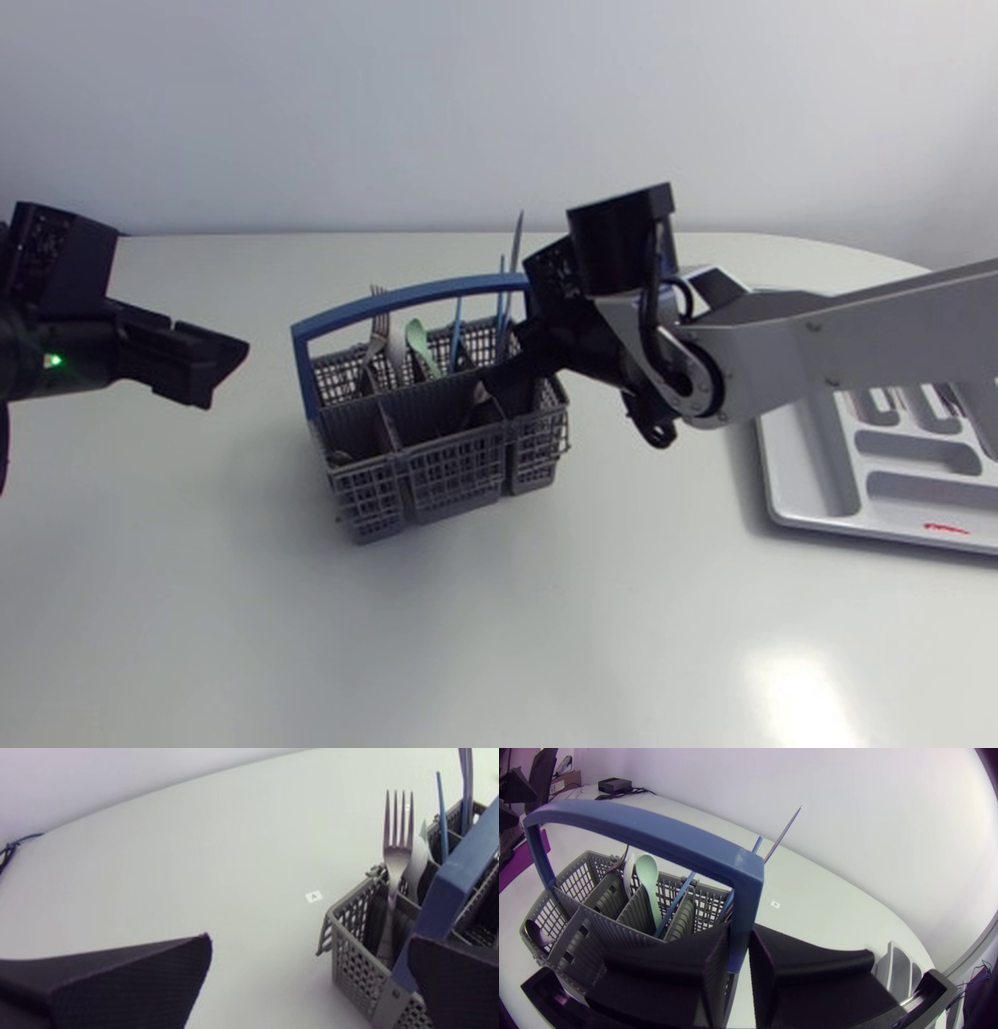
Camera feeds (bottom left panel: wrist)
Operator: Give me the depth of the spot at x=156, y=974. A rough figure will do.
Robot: 7 cm
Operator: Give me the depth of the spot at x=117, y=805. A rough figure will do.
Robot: 63 cm
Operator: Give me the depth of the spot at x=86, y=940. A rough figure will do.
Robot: 41 cm
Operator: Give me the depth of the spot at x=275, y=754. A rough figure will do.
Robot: 65 cm
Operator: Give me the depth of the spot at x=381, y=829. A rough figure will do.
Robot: 45 cm
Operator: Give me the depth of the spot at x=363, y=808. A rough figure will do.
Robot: 48 cm
